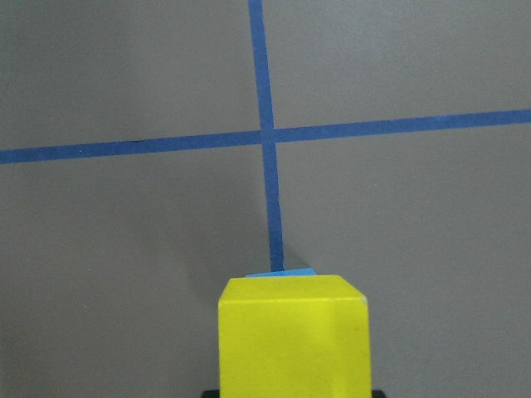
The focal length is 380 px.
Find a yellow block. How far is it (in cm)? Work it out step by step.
Location: (294, 332)
Edges: (219, 336), (368, 336)
Apparent size = 368 − 219 = 149 px
Physical size ≈ 5.2 cm
Depth = focal length × physical size ÷ apparent size = 380 × 5.2 ÷ 149 = 13.3 cm
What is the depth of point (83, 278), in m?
0.28
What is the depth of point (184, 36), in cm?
28.1
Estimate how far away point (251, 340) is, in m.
0.13
